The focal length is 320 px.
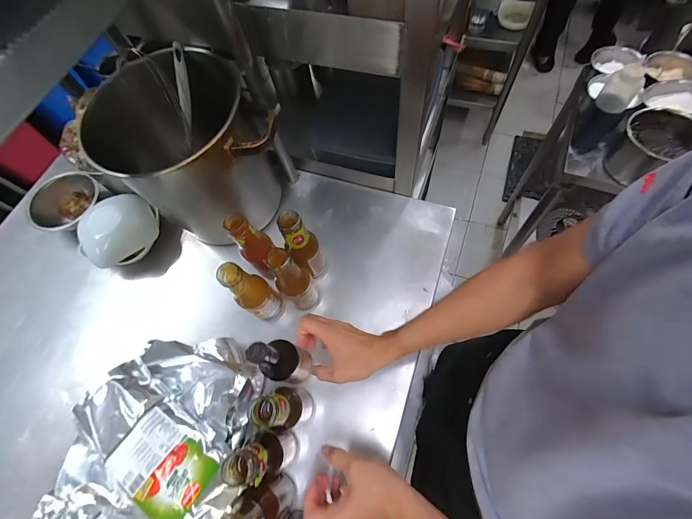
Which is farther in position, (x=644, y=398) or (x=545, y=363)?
(x=545, y=363)

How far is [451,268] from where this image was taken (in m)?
1.60

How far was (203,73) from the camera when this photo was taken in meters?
0.58

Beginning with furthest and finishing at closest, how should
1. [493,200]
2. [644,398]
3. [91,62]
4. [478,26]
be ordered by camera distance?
1. [493,200]
2. [478,26]
3. [91,62]
4. [644,398]

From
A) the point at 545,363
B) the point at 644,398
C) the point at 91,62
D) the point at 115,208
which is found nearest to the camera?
the point at 644,398

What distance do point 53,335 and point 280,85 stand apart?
0.77 metres

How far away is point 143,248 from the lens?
67.1 centimetres

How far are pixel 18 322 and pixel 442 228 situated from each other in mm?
878

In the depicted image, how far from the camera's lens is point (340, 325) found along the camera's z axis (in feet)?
1.56

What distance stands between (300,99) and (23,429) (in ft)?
3.09

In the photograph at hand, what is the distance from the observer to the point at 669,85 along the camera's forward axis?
0.76m

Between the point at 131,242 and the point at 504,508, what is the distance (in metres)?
0.75

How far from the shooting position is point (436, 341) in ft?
1.49

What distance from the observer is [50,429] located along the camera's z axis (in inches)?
23.12

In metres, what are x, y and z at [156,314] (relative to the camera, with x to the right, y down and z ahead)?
(-0.387, 0.112, 0.658)

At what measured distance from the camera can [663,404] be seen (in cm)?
20.2

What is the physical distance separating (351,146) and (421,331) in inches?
15.87

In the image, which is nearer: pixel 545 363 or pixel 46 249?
pixel 545 363

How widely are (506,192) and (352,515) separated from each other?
162.2 centimetres

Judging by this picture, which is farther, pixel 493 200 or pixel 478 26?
pixel 493 200

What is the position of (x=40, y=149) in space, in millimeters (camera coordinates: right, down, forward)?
(-1469, -530, 1551)

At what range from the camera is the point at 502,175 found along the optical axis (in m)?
1.75

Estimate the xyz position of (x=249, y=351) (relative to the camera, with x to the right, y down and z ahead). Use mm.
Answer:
(-118, 112, 395)
